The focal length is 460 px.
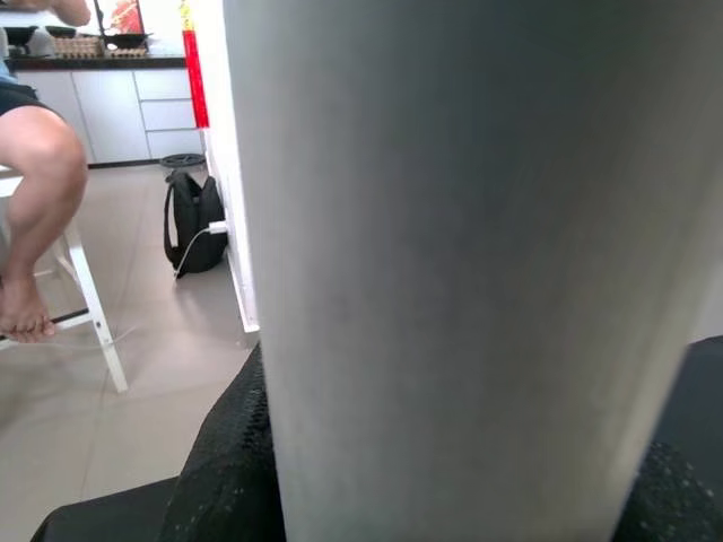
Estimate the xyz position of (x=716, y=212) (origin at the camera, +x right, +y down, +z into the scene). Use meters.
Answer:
(0.039, -0.006, 0.049)

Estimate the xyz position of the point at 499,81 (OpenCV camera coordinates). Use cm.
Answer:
(1.2, -1.7, 4.1)

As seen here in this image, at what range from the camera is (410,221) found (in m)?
0.046

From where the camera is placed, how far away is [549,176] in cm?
4.3

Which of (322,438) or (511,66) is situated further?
(322,438)

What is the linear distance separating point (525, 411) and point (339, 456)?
2.5 centimetres

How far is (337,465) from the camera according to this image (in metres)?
0.062

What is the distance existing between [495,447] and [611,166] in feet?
0.118

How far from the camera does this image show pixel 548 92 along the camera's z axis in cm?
4.1

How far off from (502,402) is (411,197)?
0.027 meters

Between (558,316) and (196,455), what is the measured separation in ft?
0.173

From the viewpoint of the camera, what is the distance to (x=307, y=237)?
0.050 meters

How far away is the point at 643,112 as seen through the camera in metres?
0.042

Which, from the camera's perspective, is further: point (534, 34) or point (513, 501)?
point (513, 501)

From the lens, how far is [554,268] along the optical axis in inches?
1.85

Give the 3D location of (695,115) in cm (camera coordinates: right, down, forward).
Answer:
(3.2, -1.5, 4.3)

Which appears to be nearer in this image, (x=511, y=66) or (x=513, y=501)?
(x=511, y=66)

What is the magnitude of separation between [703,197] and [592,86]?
0.73 inches

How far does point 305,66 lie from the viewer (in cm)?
4.3

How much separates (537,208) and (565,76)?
0.040 ft

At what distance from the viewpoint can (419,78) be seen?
4.2 centimetres
